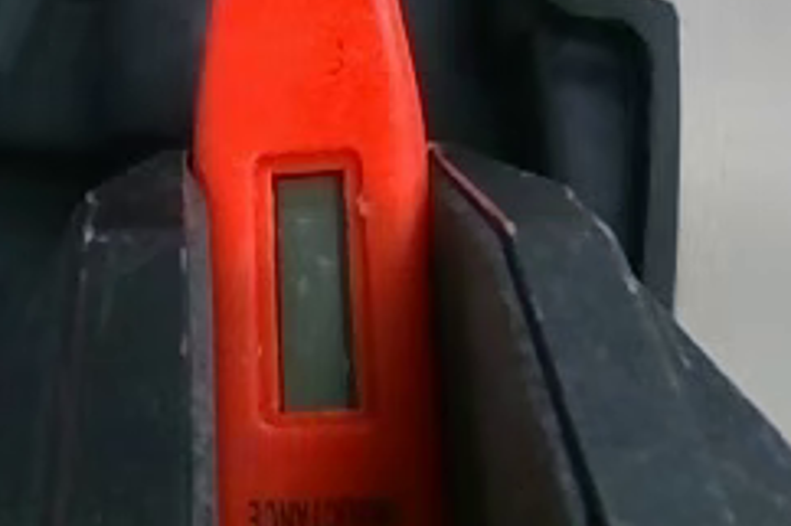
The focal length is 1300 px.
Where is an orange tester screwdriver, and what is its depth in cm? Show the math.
Pixel: (292, 158)
Endpoints: (197, 183), (426, 176)
Span in pixels = √((426 - 197)² + (183 - 176)²) = 229 px
Physical span ≈ 1.5 cm
Distance from the camera = focal length × physical span / span in pixels = 1300 × 1.5 / 229 = 8.5 cm
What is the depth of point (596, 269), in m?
0.074
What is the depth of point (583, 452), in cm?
6.2
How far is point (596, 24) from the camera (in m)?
0.165
